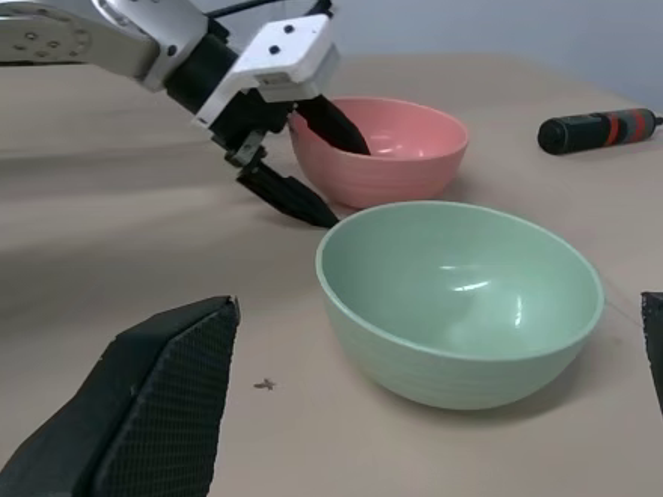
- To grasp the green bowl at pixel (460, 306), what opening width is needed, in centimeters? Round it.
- 12 cm
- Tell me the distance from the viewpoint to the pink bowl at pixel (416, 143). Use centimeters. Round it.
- It's about 48 cm away.
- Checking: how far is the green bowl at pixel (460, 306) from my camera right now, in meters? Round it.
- Close to 0.32 m.
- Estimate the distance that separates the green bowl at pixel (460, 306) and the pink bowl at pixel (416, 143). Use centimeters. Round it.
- 20 cm
